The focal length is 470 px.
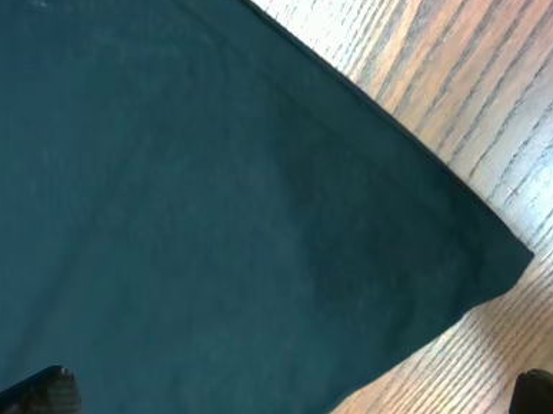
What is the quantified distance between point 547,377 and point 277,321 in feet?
0.578

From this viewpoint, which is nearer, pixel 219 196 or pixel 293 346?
pixel 219 196

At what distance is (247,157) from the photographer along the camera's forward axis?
8.71 inches

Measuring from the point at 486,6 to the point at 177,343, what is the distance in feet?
0.743

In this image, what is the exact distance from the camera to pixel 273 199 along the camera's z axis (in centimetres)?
22.6

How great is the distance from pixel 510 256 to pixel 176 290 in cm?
17.1

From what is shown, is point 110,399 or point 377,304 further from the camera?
point 110,399

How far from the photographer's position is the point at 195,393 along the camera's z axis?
0.276 m

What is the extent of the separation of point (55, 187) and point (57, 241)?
32 millimetres

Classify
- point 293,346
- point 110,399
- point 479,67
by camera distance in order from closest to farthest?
point 479,67
point 293,346
point 110,399

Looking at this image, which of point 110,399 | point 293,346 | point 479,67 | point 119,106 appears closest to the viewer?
point 479,67

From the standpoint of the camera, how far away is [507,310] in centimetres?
22.2

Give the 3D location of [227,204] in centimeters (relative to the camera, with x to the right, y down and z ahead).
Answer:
(-2.4, -0.1, 23.1)

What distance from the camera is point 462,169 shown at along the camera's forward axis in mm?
205

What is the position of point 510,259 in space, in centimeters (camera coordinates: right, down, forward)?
(11.1, 2.5, 21.4)

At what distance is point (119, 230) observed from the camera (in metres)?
0.248

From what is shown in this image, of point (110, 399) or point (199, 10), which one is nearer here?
point (199, 10)

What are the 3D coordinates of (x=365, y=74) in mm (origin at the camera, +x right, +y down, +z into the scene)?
(38, -56, 199)

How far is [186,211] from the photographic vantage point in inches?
9.31

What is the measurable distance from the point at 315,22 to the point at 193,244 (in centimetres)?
12.3

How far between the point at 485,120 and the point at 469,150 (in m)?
0.014

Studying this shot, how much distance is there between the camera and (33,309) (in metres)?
0.276

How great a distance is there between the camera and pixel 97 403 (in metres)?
0.292
